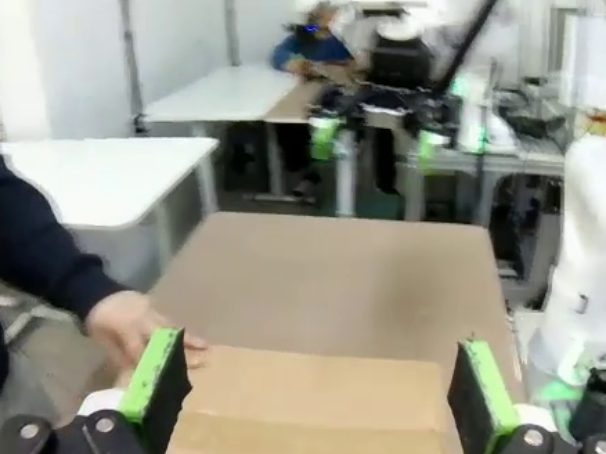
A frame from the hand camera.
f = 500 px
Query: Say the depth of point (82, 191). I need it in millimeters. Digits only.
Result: 1250
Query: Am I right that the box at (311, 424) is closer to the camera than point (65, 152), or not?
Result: Yes.
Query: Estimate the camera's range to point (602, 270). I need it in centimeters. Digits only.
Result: 69.0
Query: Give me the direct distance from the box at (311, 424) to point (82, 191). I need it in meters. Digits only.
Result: 1.030
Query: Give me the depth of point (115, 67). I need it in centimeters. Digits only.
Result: 214.8
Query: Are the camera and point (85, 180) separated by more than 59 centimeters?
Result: Yes.
